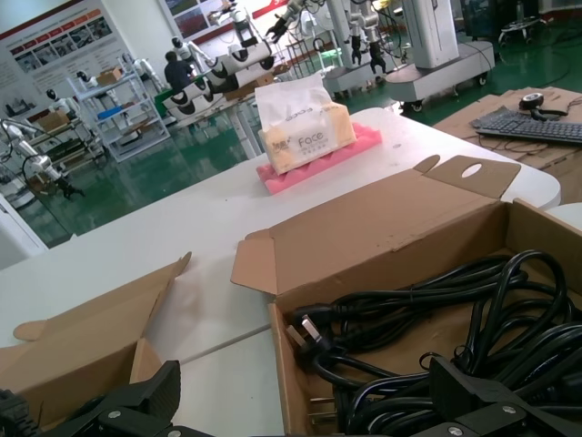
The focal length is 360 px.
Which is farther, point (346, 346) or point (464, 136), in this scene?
point (464, 136)

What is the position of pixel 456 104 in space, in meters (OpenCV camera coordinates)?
(0.969, -0.683, 2.086)

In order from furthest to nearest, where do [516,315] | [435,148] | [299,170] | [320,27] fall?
[320,27], [299,170], [435,148], [516,315]

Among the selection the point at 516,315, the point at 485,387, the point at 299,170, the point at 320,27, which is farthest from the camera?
the point at 320,27

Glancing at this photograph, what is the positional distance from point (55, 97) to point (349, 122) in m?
6.628

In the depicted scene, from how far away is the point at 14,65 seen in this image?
5.468 metres

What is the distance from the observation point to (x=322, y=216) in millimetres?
485

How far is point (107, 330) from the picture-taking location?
1.416ft

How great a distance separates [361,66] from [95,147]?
480.9 centimetres

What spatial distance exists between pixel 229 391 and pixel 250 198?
1.314 feet

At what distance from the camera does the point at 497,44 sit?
9.152 ft

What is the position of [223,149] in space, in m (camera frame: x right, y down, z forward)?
(-0.782, -0.793, 4.024)

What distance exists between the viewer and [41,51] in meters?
5.457

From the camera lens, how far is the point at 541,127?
1.131m

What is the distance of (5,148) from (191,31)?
3115mm

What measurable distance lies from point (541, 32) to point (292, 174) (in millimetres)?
3068

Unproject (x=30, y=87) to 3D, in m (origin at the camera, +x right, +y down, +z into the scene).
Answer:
(-4.170, -2.103, 5.603)

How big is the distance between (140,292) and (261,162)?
0.406 meters

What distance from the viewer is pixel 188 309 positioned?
0.459m

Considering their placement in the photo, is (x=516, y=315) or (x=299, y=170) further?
(x=299, y=170)

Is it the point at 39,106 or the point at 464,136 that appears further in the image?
the point at 39,106

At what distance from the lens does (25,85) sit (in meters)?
5.580

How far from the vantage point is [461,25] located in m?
3.137
